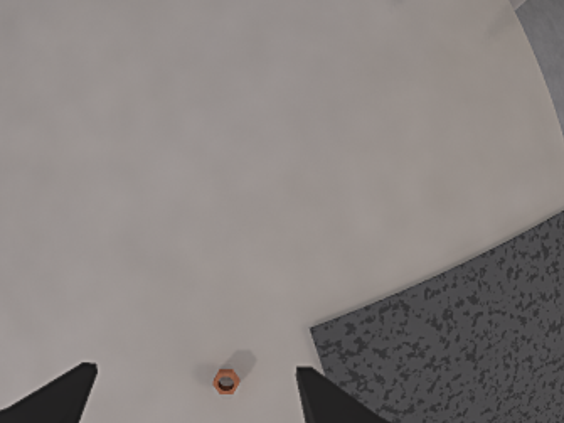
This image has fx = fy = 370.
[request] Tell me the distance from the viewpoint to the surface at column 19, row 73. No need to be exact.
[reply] roughly 192 mm
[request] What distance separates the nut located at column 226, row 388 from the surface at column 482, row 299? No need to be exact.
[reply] roughly 161 mm
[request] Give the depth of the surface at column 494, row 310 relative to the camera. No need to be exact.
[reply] roughly 205 mm
